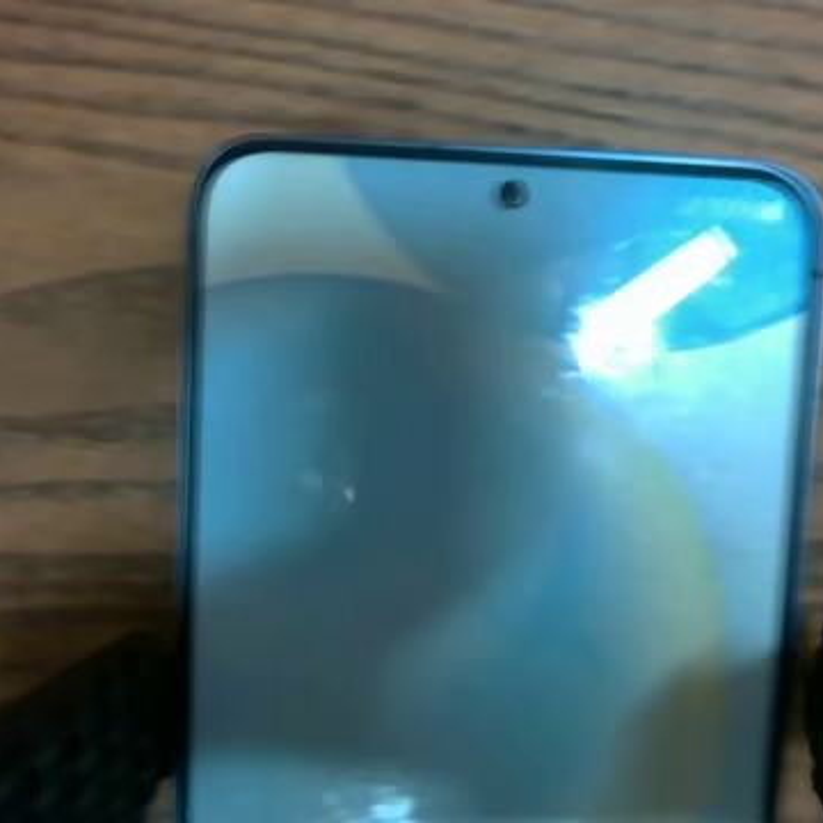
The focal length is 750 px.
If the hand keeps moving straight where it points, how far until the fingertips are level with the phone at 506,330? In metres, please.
0.011 metres
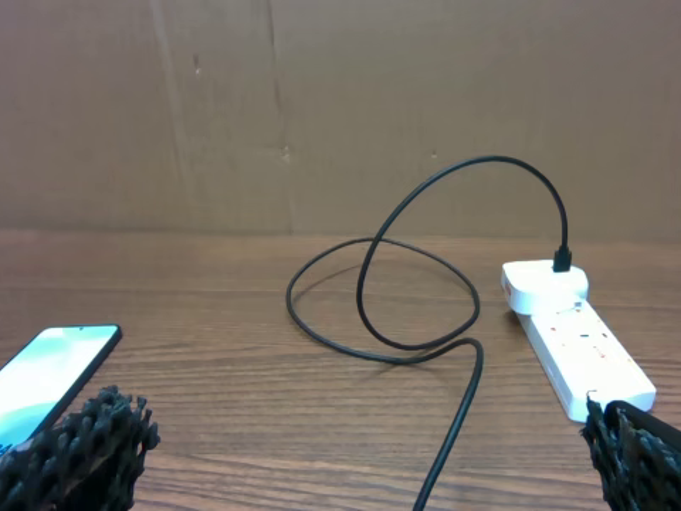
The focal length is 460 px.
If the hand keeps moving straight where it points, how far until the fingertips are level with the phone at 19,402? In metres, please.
0.193 metres
